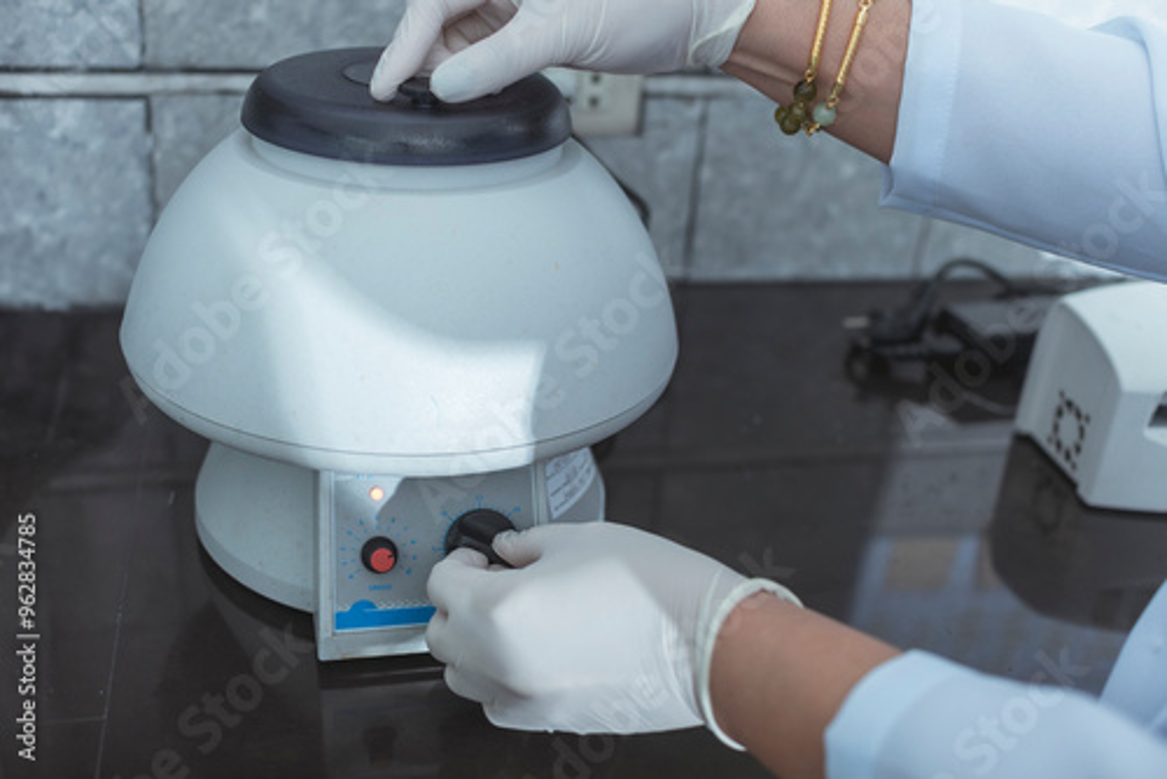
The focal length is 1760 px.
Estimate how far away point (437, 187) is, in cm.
81.6
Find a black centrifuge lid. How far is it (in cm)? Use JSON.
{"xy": [402, 122], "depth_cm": 79.9}
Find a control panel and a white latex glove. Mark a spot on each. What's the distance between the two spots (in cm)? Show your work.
Control panel: at (418, 537), depth ≈ 84.0 cm
White latex glove: at (584, 630), depth ≈ 76.8 cm
Offset across the image ≈ 8.6 cm
Depth offset = 84.0 - 76.8 = 7.2 cm
Straight-line distance = √(offset across the image² + depth offset²) = √(8.6² + 7.2²) = 11.2 cm
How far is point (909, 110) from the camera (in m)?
0.86
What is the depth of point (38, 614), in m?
0.88
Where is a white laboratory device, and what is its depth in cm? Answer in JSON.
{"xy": [393, 334], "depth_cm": 78.7}
